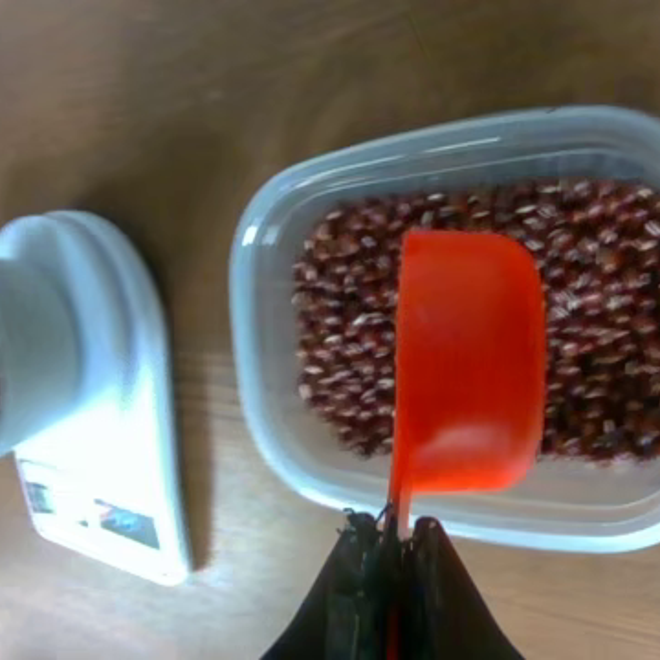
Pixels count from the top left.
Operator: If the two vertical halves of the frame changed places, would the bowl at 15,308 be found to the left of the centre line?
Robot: No.
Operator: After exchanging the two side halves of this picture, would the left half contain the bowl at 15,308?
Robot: No.
